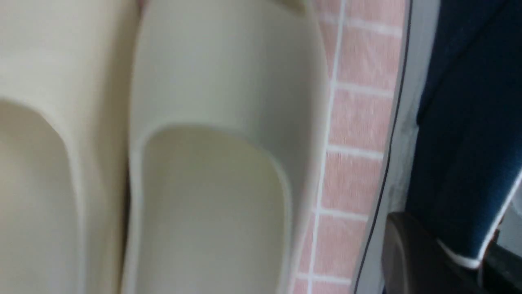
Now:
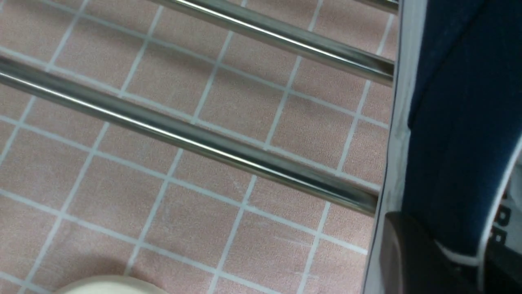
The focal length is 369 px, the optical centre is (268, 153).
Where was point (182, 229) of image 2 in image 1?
out of view
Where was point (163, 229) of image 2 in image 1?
out of view
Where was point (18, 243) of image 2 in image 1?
out of view
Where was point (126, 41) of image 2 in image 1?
out of view
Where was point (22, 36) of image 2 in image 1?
out of view
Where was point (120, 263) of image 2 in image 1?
out of view
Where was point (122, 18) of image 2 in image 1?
out of view
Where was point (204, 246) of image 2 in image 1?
out of view
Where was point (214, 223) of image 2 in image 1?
out of view
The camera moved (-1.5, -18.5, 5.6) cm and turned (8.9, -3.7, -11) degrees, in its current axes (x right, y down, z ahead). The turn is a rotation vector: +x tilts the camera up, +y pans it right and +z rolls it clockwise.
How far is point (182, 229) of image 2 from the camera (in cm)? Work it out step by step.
In image 1: out of view, so can't triangulate
Depth by eye ≈ 22.1 cm
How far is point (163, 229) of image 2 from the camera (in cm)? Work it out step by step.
In image 1: out of view, so can't triangulate
Depth by eye ≈ 22.0 cm
